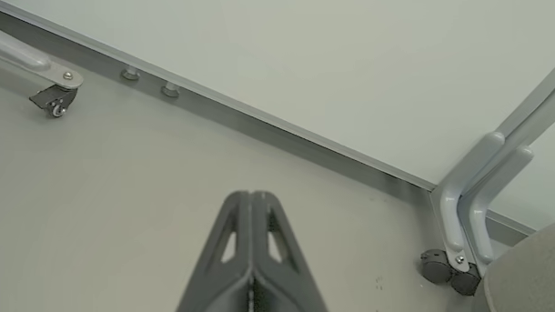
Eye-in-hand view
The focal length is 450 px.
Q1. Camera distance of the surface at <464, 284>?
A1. That's 825 millimeters.

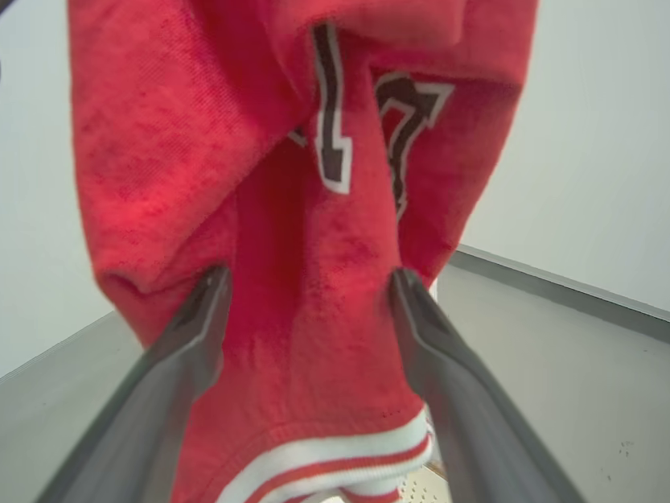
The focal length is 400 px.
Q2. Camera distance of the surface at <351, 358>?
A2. That's 119 millimeters.

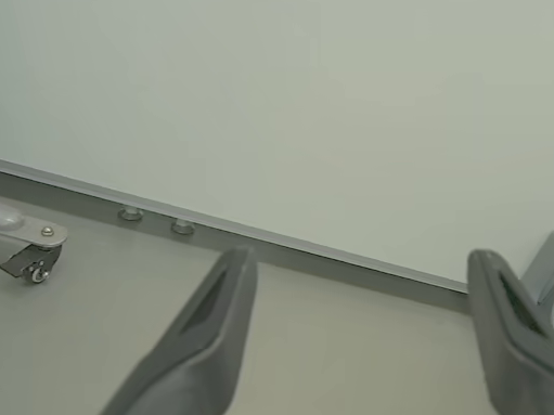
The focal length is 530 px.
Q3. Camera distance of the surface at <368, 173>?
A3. That's 792 millimeters.

